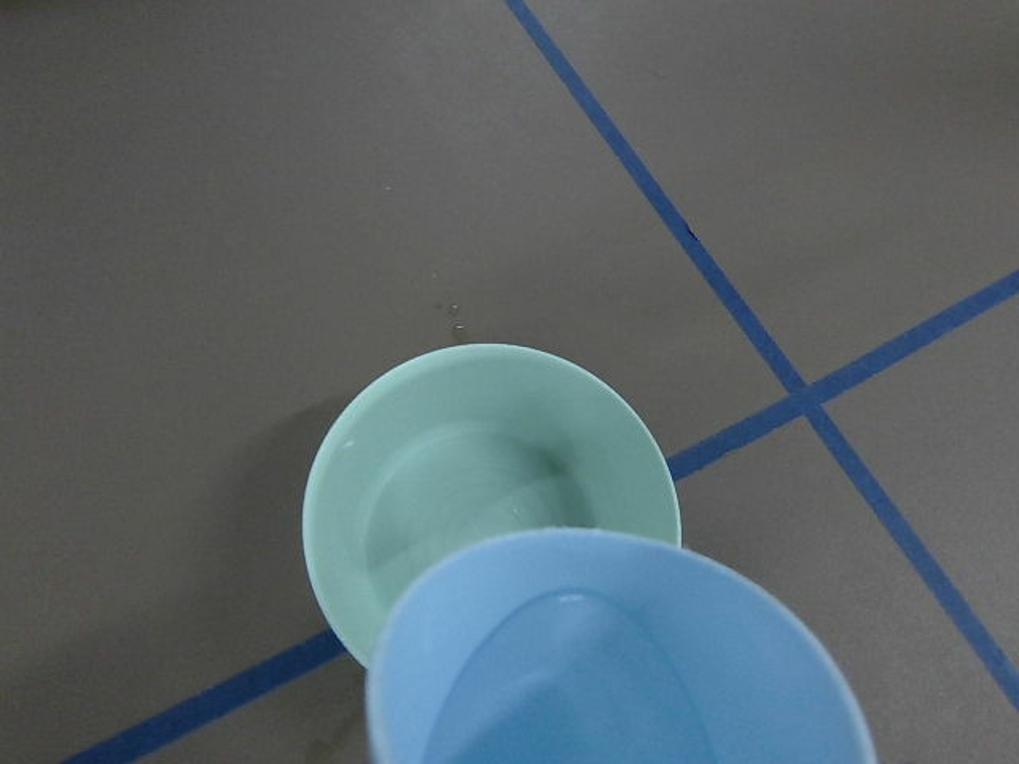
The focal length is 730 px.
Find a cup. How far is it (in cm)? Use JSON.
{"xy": [472, 444], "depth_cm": 28.2}
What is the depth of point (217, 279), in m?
0.307
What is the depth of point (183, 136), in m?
0.337
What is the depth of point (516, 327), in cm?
31.5
